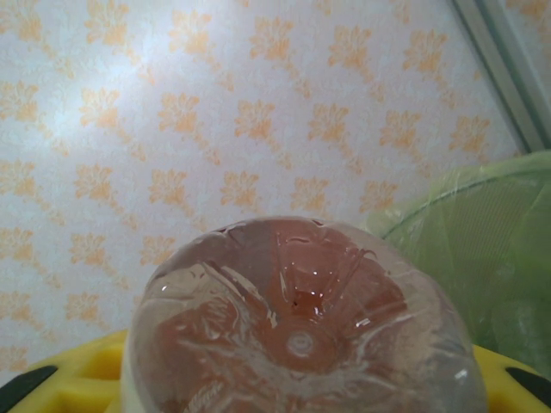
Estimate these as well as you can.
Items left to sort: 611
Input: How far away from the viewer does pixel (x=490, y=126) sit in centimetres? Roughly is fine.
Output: 44
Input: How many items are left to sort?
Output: There are 611 items left to sort.
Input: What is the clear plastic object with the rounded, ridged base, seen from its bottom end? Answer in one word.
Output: Bottle
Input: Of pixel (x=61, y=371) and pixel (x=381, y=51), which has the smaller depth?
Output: pixel (x=61, y=371)
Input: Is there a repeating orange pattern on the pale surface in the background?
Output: Yes, the pale surface has a repeating orange pattern on it.
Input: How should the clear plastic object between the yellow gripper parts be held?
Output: Grip it firmly enough that it doesn't slip, but gently enough that the thin plastic isn't crushed.
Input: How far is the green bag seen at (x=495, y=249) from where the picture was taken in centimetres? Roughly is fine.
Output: 38
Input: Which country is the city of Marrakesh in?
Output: Marrakesh is in Morocco.
